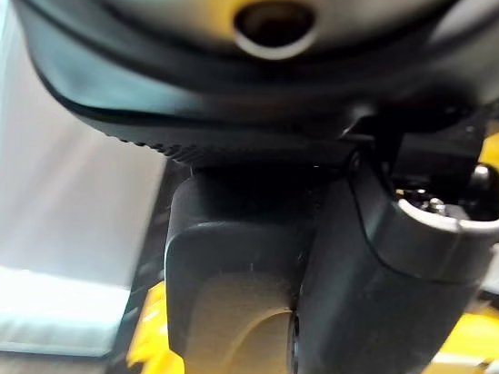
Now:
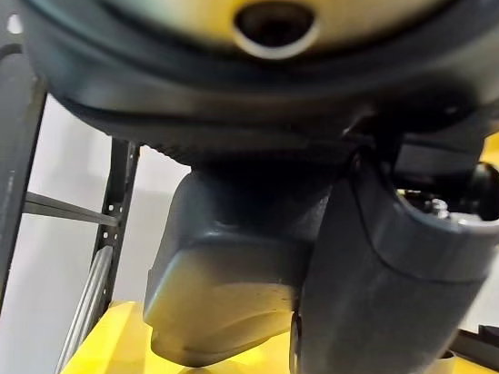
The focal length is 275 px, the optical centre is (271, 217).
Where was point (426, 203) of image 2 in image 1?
on the gripper
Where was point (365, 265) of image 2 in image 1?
on the gripper
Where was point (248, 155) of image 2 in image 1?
on the gripper
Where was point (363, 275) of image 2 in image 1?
on the gripper
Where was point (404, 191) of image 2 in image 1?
on the gripper
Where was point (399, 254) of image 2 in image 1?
on the gripper
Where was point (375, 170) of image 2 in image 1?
on the gripper
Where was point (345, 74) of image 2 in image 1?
on the gripper
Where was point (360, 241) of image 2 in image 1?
on the gripper
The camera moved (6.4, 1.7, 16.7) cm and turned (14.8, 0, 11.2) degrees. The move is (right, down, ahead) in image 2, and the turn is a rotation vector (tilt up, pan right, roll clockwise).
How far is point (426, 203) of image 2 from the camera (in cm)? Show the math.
In image 1: it moves with the camera, so can't triangulate
Estimated depth: about 5.9 cm
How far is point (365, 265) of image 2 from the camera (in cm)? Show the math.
In image 1: it moves with the camera, so can't triangulate
Estimated depth: about 6.2 cm
